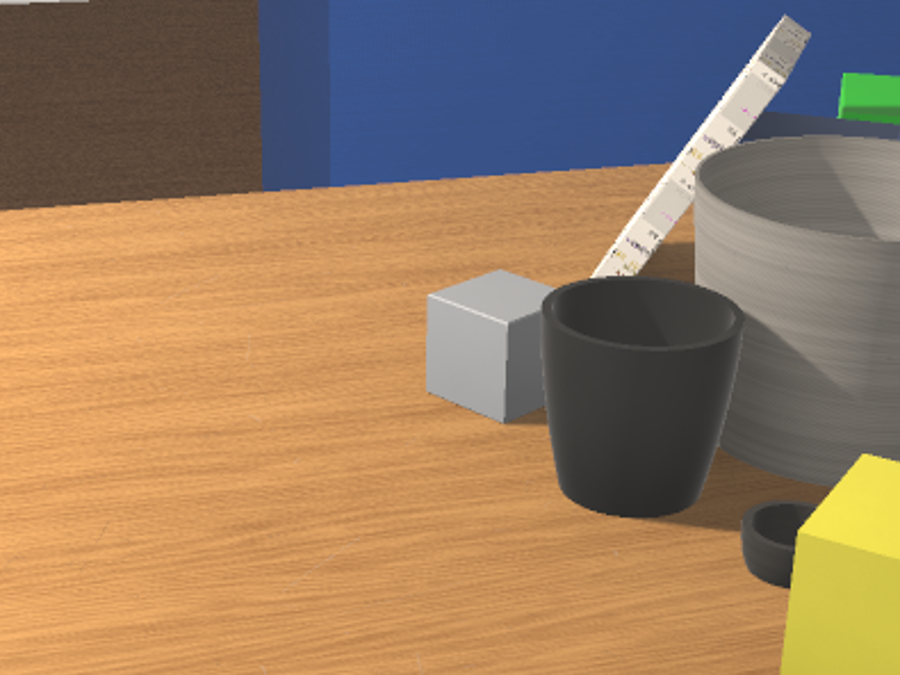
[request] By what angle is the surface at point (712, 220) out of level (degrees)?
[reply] 85
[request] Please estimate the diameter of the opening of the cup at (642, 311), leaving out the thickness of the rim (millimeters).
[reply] 60
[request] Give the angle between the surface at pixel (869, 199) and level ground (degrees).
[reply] 85
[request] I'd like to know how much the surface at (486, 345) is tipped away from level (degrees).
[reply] 90
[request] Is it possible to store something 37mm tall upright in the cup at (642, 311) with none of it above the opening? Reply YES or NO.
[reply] YES
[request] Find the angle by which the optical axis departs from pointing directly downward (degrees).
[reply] 67
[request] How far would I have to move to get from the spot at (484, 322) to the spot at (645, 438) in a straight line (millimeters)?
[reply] 98
